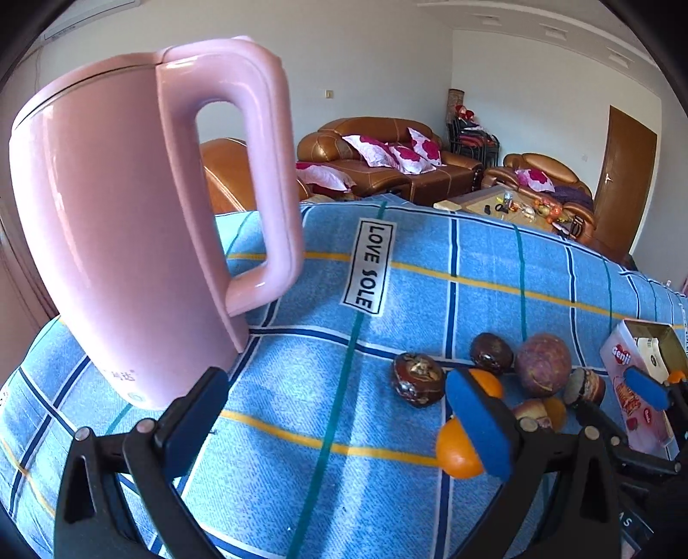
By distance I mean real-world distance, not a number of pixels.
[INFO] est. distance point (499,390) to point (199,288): 196 mm
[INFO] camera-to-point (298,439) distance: 141 mm
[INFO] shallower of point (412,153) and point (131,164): point (131,164)
